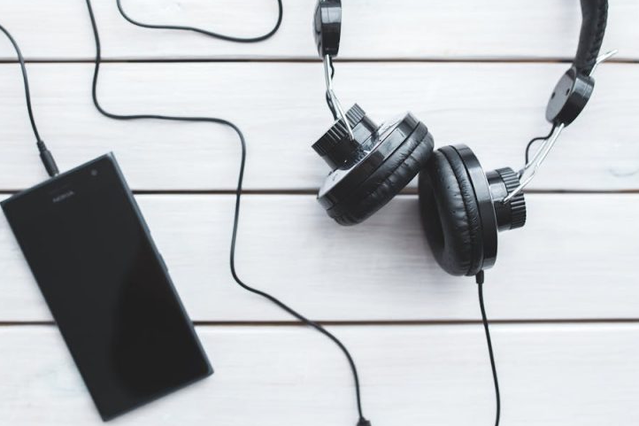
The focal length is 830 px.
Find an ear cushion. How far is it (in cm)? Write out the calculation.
Location: (451, 213)
Edge pixels: (438, 149), (462, 274)
Apparent size = √((462 − 438)² + (274 − 149)²) = 127 px
Actual size ≈ 6.7 cm
Distance = focal length × actual size / apparent size = 830 × 6.7 / 127 = 43.8 cm
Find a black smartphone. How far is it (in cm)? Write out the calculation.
Location: (106, 286)
Edge pixels: (54, 177), (159, 395)
Apparent size = √((159 − 54)² + (395 − 177)²) = 242 px
Actual size ≈ 14.0 cm
Distance = focal length × actual size / apparent size = 830 × 14.0 / 242 = 48.0 cm
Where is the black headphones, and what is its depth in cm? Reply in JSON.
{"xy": [405, 137], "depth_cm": 42.7}
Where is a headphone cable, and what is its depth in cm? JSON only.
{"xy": [488, 347], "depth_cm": 48.5}
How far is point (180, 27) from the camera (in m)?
0.48
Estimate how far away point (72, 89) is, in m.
0.49
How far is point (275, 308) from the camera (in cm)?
48.7
